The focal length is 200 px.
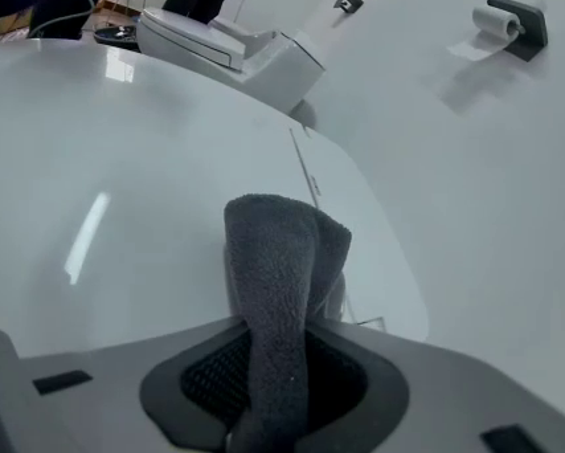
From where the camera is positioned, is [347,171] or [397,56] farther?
[397,56]

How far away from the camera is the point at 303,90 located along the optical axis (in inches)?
25.85

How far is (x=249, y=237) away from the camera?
0.103 meters

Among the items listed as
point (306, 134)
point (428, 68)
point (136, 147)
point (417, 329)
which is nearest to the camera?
point (136, 147)

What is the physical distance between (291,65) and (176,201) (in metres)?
0.711

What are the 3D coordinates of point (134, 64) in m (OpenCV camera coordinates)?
(-0.186, -0.204, 0.172)

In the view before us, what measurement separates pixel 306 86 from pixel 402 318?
0.762 metres

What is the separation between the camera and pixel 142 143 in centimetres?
13.2

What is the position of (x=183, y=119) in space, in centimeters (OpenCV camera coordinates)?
(-10.0, -10.7, 17.4)

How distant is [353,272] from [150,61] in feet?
1.230

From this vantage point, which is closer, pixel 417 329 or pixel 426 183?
pixel 417 329

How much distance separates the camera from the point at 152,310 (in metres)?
0.089

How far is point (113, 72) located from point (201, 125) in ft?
0.427

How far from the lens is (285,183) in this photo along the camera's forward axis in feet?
0.703

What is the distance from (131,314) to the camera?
82mm

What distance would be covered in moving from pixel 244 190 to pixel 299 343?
12.9cm

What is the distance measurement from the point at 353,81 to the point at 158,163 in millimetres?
865

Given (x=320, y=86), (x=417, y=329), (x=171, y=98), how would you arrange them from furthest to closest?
(x=320, y=86) > (x=417, y=329) > (x=171, y=98)

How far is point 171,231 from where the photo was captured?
116 mm

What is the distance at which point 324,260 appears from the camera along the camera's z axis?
0.115m

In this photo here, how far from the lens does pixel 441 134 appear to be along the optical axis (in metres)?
0.375

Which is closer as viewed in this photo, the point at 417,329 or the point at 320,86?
the point at 417,329

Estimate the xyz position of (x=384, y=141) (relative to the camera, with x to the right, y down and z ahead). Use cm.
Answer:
(29.0, -24.0, 50.7)
